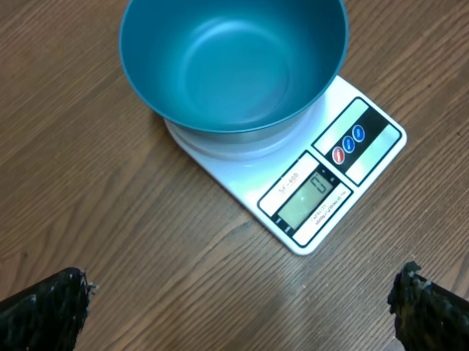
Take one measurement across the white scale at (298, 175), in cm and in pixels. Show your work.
Actual size ≈ 15.0 cm
Edge pixels: (232, 194), (341, 78)
Apparent size = sqrt((341 - 232)^2 + (194 - 78)^2) = 159 px
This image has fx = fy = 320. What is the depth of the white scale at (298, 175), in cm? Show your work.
Depth = focal length * actual size / apparent size = 320 * 15.0 / 159 = 30.2 cm
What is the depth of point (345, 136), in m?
0.29
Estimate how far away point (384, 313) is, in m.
0.26
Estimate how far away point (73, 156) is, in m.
0.32
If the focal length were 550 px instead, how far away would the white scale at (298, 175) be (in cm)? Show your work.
Depth = focal length * actual size / apparent size = 550 * 15.0 / 159 = 51.9 cm
